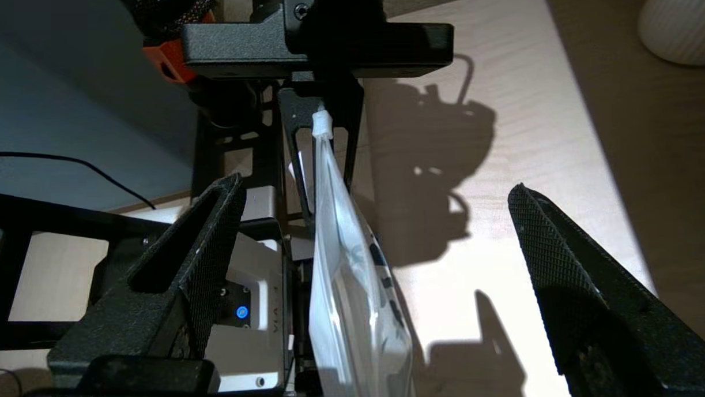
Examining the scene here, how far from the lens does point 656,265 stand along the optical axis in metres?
0.285

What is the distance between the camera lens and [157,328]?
2.57 inches

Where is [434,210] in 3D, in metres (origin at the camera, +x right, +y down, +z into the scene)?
(0.076, 0.012, 0.346)

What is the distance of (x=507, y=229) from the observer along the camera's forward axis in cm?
32.2

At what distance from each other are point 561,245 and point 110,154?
48.69 inches

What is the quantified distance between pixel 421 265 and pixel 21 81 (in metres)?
0.957

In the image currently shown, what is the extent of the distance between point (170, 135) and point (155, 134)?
41mm

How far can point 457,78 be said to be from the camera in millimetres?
391

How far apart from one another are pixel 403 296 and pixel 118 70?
2.996ft

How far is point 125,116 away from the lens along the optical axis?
98.8 cm

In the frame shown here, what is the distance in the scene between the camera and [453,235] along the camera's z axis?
1.093 feet

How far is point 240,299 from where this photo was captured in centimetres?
53.2

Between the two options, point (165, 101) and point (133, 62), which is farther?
point (165, 101)

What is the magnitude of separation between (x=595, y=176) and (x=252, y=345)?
1.240 ft

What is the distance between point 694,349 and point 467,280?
0.258 meters

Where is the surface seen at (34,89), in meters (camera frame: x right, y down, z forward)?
(-0.710, -0.244, 0.822)

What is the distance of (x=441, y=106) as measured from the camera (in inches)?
15.12

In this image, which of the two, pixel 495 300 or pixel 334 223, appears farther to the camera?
pixel 495 300

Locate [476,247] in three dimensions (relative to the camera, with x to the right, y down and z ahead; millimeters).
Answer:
(108, 42, 324)

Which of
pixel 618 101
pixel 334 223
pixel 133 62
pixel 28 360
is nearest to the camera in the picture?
pixel 334 223

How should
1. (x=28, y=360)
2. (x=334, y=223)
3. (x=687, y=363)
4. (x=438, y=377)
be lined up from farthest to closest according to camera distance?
1. (x=28, y=360)
2. (x=438, y=377)
3. (x=334, y=223)
4. (x=687, y=363)

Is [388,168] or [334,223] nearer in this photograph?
[334,223]

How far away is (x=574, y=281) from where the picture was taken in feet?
0.279
